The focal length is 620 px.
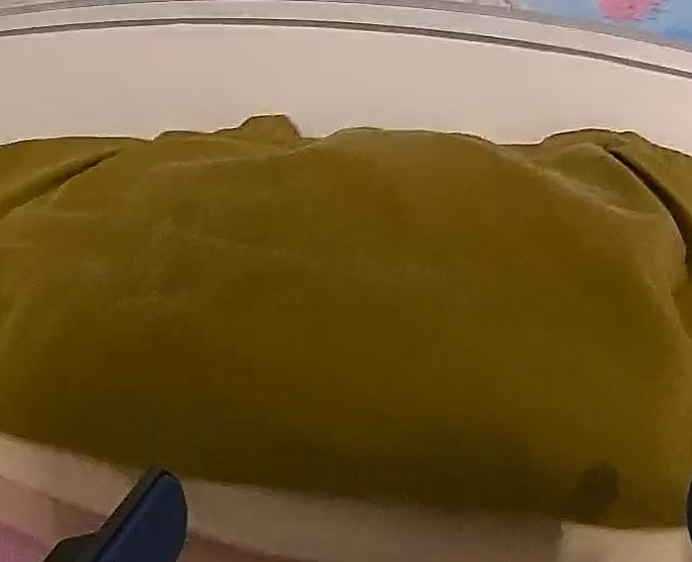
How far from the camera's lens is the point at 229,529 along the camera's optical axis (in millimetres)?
174

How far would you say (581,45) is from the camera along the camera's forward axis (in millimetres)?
336

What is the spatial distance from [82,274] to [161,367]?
0.211 ft

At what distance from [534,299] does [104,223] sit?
0.18m

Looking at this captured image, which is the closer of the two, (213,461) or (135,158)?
(213,461)

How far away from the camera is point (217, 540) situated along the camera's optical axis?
183 mm

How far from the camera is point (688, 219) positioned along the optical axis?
0.23 m

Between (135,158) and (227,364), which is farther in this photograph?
(135,158)

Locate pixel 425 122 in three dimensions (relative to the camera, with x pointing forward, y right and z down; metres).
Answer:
(0.389, 0.050, -0.102)

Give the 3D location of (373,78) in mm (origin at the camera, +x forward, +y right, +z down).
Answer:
(385, 15, -130)

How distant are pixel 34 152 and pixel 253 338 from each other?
0.26 m

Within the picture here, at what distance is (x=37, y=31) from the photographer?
1.401ft

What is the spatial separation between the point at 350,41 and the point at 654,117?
198 mm

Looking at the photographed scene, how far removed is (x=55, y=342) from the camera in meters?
0.19

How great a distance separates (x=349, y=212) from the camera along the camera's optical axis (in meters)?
0.23

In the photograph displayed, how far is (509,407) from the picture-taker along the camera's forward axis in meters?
0.15

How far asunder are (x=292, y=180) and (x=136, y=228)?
0.227 ft

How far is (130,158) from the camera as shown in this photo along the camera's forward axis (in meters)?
0.33

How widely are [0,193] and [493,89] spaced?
0.983ft

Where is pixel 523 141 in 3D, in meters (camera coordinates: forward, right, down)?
(0.376, 0.111, -0.090)

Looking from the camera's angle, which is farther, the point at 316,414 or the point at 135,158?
the point at 135,158
